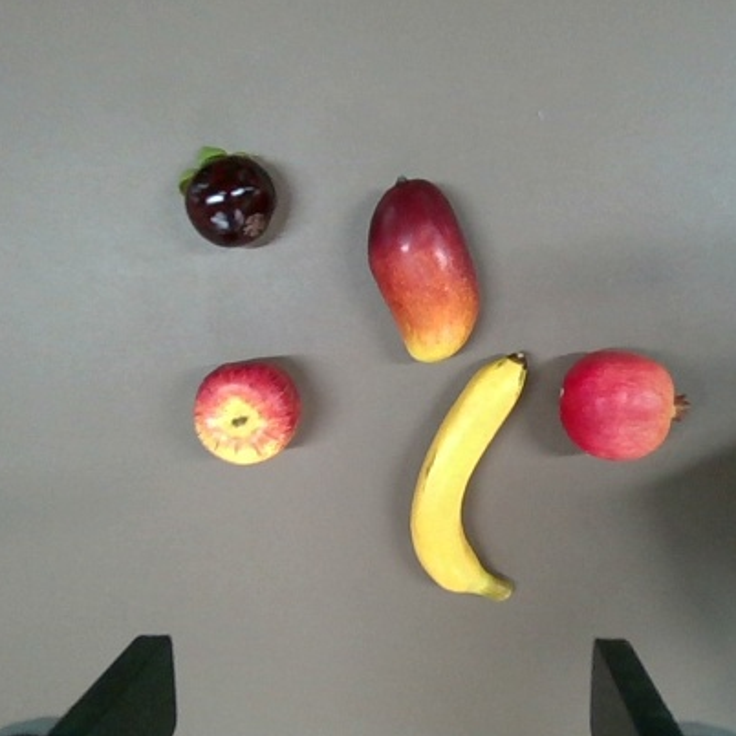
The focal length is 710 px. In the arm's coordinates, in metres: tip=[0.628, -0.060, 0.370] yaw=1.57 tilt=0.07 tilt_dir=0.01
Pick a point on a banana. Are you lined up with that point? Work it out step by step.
Banana: pixel (476, 416)
Spot straight below the gripper: (413, 409)
Gap right in the picture ≈ 0.045 m
Gap up in the picture ≈ 0.000 m
Picture right, in the arm's axes = (cos(yaw), sin(yaw)) = (cos(1.57), sin(1.57)) = (0.001, 1.000)
Picture up, in the arm's axes = (-sin(yaw), cos(yaw)) = (-1.000, 0.001)
Move = gap right · picture right + gap up · picture up = 0.045 · (0.001, 1.000) + 0.000 · (-1.000, 0.001) = (0.000, 0.045) m
Goal = tip + move = (0.628, -0.060) + (0.000, 0.045) = (0.628, -0.015) m
Length of the move = √(0.000² + 0.045²) = 0.045 m
Lined up (within 0.02 m)? 0.045 ≥ 0.02, so no
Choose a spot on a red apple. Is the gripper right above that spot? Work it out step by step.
Red apple: pixel (248, 400)
Spot straight below the gripper: (413, 409)
Gap right in the picture ≈ -0.108 m
Gap up in the picture ≈ 0.019 m
Picture right, in the arm's axes = (cos(yaw), sin(yaw)) = (cos(1.57), sin(1.57)) = (0.001, 1.000)
Picture up, in the arm's axes = (-sin(yaw), cos(yaw)) = (-1.000, 0.001)
Move = gap right · picture right + gap up · picture up = -0.108 · (0.001, 1.000) + 0.019 · (-1.000, 0.001) = (-0.019, -0.108) m
Goal = tip + move = (0.628, -0.060) + (-0.019, -0.108) = (0.609, -0.168) m
Length of the move = √((-0.019)² + (-0.108)²) = 0.110 m
Lined up (within 0.02 m)? 0.110 ≥ 0.02, so no
